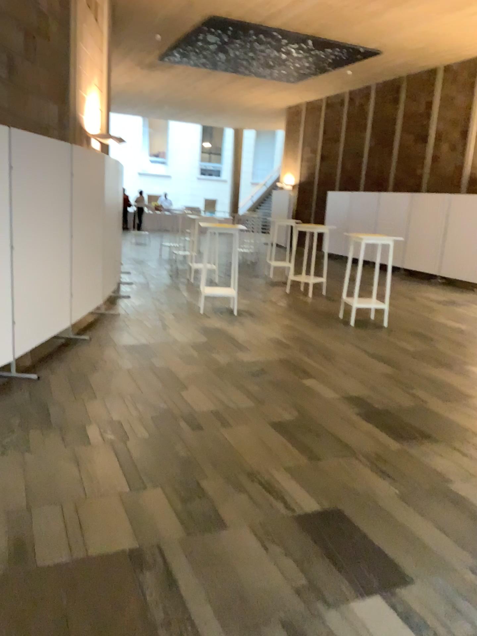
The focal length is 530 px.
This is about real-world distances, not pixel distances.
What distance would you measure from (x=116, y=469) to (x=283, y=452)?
104cm

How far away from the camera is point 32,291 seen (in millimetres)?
4473

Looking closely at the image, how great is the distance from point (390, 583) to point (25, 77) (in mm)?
4720

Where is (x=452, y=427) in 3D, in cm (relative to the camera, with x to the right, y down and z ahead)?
(156, 81, 388)

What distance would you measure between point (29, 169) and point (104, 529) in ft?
9.89

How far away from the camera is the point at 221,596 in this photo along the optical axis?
2.10m

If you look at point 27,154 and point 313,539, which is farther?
point 27,154

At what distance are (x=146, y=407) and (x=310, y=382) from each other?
1540 millimetres

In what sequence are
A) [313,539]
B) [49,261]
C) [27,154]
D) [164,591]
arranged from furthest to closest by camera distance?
[49,261], [27,154], [313,539], [164,591]

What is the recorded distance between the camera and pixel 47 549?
7.52 ft

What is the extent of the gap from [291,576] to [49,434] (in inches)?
72.4

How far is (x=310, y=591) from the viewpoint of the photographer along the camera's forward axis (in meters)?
2.15

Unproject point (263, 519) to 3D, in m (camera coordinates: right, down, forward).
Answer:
(0.12, 1.01, 2.62)

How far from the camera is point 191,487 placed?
9.40 feet

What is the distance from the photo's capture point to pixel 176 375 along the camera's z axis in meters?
4.63

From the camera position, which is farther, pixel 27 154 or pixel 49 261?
pixel 49 261

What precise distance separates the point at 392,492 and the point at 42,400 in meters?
2.52

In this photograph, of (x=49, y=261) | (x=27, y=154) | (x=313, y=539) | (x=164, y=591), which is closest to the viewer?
(x=164, y=591)

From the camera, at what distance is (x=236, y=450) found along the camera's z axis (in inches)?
131

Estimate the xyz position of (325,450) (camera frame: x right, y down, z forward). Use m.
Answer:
(0.56, 0.86, 3.42)

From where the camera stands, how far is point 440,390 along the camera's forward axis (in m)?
4.64

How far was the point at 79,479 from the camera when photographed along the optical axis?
112 inches

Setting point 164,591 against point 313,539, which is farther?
point 313,539
